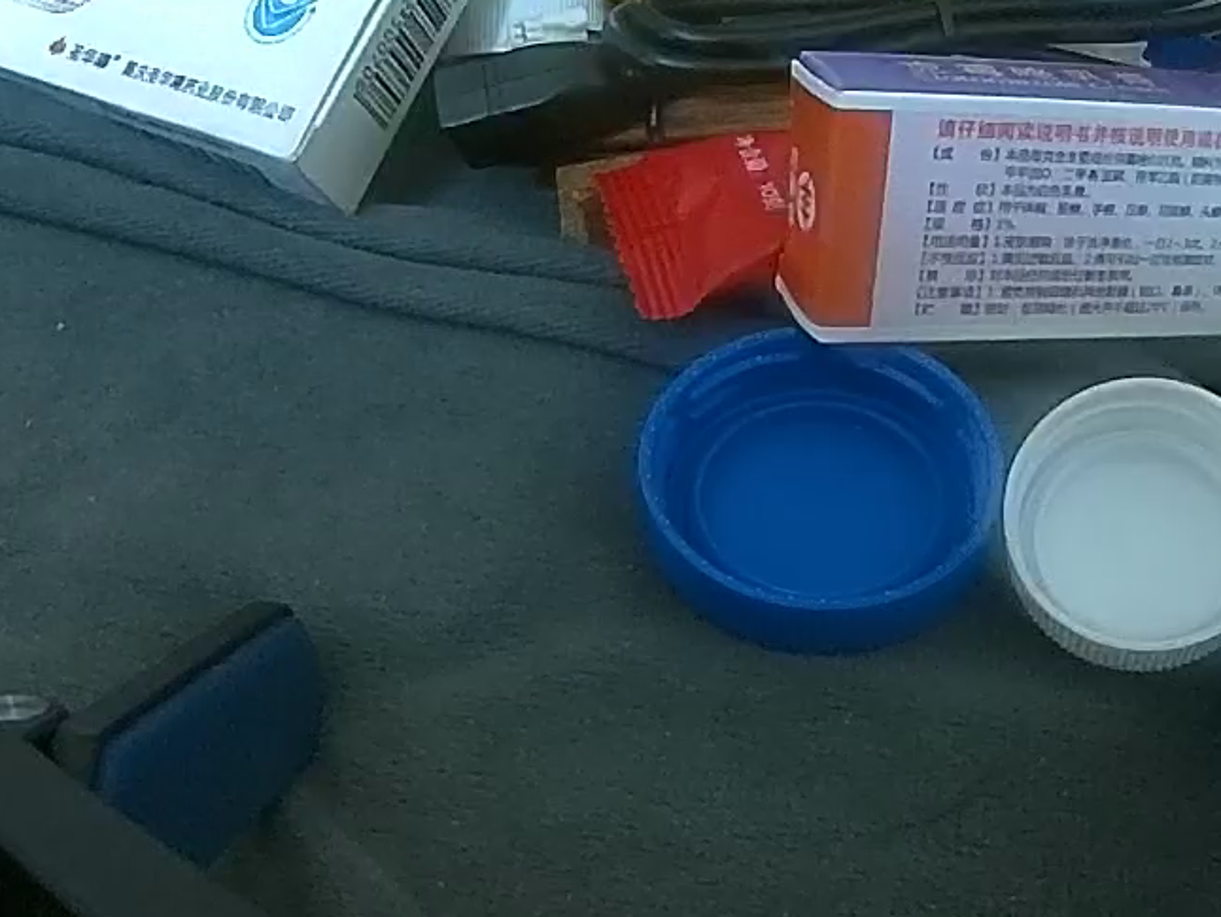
Q: Setting something down next to the white cap seen at (1146, 519) but not between the white cap seen at (1146, 519) and the blue cap seen at (819, 492), which side of the white cap seen at (1146, 519) should it go, left or right? Format: JSON
A: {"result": "right"}
Q: Sorting the white cap seen at (1146, 519) and the blue cap seen at (819, 492) by pixel x in ascending order, which comes first, the blue cap seen at (819, 492) or the white cap seen at (1146, 519)? Format: JSON
A: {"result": "the blue cap"}
